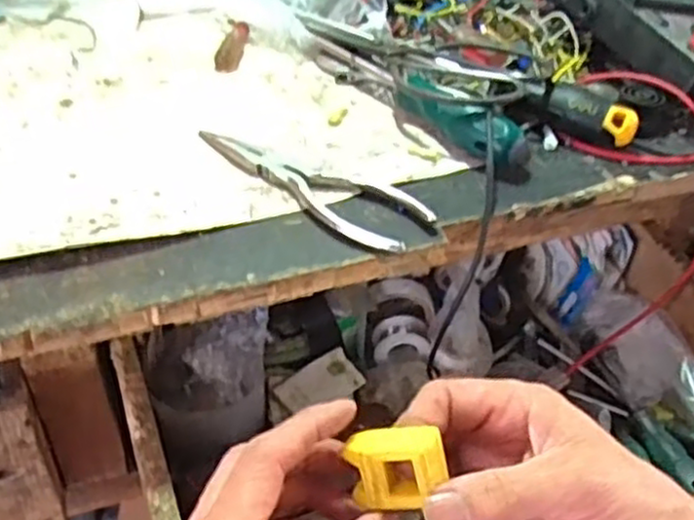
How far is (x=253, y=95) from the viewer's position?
1.644ft

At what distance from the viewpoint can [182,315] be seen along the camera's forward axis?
1.191 ft

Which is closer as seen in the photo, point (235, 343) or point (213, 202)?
point (213, 202)

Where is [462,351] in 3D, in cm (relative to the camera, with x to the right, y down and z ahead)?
(8.4, 6.6, 54.2)

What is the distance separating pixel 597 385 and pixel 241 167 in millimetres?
294

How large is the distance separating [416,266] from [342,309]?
0.450 ft

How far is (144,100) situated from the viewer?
0.489m

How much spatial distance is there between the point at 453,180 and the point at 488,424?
164mm

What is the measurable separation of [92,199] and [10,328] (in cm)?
9.7

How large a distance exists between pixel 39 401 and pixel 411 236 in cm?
24.3

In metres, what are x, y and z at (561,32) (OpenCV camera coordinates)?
(0.164, -0.174, 0.570)

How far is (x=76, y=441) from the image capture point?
47.4 cm

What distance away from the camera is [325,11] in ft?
1.858

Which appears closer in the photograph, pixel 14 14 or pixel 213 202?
pixel 213 202

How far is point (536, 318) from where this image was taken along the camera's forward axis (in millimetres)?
592

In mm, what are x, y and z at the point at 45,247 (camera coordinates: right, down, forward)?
(-152, -6, 371)

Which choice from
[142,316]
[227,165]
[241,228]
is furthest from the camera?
[227,165]

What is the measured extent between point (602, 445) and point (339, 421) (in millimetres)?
114

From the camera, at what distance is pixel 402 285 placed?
554 millimetres

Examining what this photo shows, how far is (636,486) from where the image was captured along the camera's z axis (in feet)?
0.999

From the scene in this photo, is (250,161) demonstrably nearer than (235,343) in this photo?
Yes

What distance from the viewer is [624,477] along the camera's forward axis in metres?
0.305

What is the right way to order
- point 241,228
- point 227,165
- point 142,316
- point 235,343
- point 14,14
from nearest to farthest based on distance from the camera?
point 142,316 → point 241,228 → point 227,165 → point 235,343 → point 14,14
